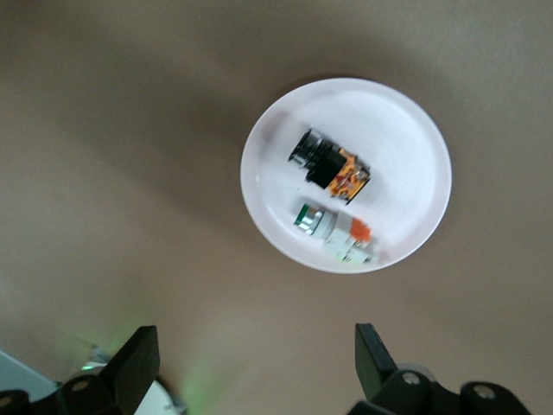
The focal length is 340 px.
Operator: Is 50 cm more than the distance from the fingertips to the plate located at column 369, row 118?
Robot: Yes.
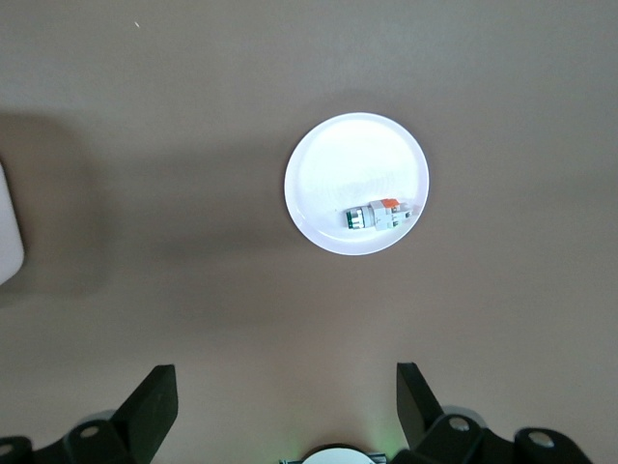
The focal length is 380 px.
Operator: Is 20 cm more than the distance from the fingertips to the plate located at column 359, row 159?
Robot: No.
